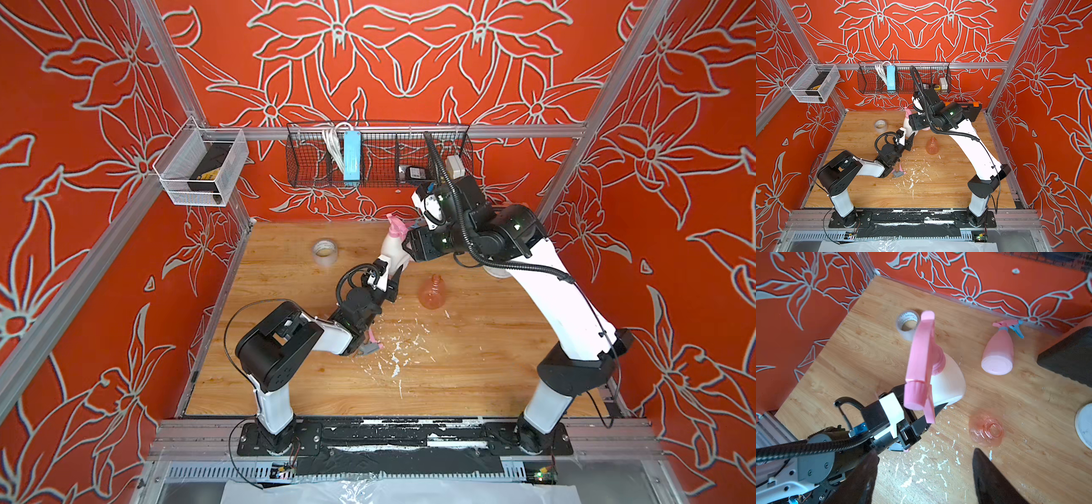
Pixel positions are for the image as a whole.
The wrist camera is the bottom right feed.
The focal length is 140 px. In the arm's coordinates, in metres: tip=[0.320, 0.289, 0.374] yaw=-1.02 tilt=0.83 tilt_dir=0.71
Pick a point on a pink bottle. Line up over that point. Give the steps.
Pink bottle: at (998, 351)
Going straight down, the gripper lands at: (946, 437)
Offset right in the image ≈ 0.154 m
Offset up in the image ≈ 0.212 m
Image right, in the arm's axes = (cos(yaw), sin(yaw)) = (cos(-1.02), sin(-1.02)) = (0.523, -0.852)
Image up, in the arm's axes = (-sin(yaw), cos(yaw)) = (0.852, 0.523)
Move = offset right × image right + offset up × image up = 0.154 × (0.523, -0.852) + 0.212 × (0.852, 0.523) = (0.261, -0.020) m
Goal = tip + move = (0.320, 0.289) + (0.261, -0.020) = (0.581, 0.269) m
Length of the move = √(0.261² + (-0.020)²) = 0.262 m
Lined up before the move (within 0.02 m)? 0.262 ≥ 0.02, so no
